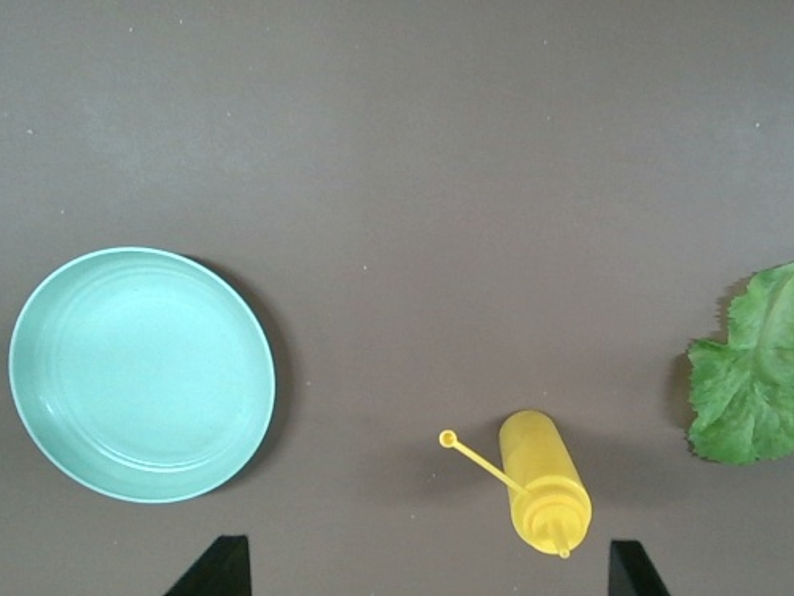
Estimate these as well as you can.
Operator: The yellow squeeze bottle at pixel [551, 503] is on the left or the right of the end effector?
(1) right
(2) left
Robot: 1
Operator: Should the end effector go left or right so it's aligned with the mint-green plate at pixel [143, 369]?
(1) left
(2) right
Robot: 1
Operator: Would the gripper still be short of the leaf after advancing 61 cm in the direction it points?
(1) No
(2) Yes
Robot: 1
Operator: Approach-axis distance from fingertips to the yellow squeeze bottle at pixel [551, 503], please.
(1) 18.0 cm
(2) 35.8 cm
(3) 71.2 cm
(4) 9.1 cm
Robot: 1
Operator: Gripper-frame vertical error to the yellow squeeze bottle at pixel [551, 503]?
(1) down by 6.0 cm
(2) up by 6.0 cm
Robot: 1
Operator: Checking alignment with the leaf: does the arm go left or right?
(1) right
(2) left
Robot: 1
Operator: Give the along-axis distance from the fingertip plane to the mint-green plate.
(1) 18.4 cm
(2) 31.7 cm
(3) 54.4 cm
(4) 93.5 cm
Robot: 2
